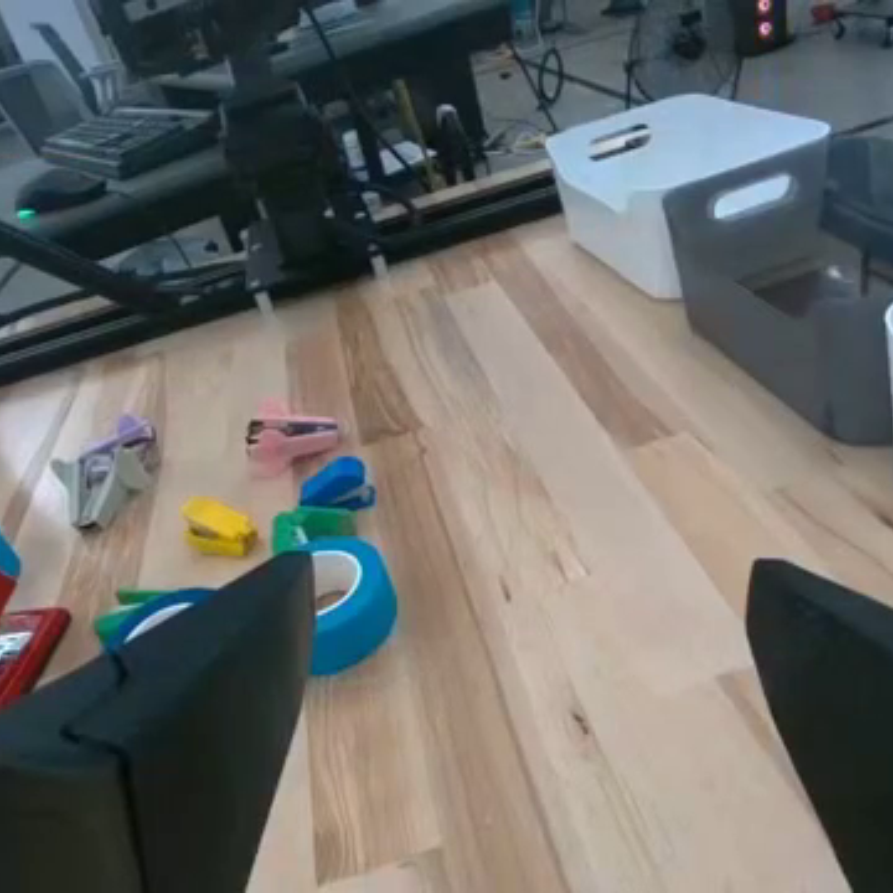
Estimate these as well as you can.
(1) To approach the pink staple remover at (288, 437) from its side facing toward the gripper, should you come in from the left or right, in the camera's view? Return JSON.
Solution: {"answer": "right"}
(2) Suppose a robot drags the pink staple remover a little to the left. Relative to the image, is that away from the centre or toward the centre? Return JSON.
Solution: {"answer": "away from the centre"}
